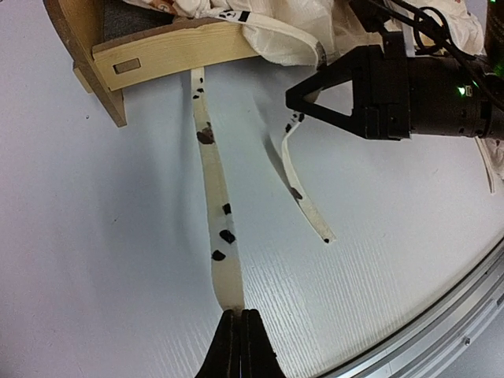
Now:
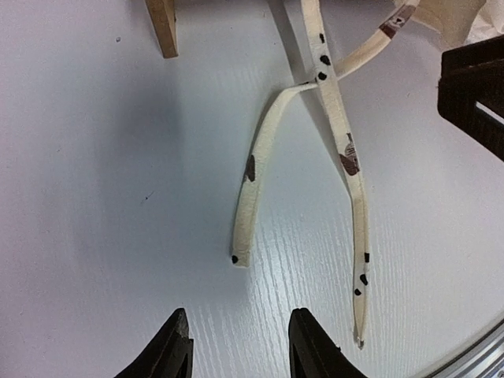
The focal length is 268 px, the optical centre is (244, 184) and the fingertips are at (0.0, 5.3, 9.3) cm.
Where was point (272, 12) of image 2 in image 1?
[185, 82]
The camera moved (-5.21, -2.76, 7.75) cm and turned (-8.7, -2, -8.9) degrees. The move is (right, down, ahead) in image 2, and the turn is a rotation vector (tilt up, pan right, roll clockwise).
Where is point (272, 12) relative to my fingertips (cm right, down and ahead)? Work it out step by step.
In image 1: (185, 82)
Lens distortion: too large to triangulate
Depth: about 17.5 cm
Right of the camera: about 2.2 cm
Down from the camera: about -13.1 cm
Offset = (right, down, depth) - fingertips = (2.2, -13.1, 17.5) - (0.0, 5.3, 9.3) = (2.2, -18.4, 8.2) cm
Between the fingers? no
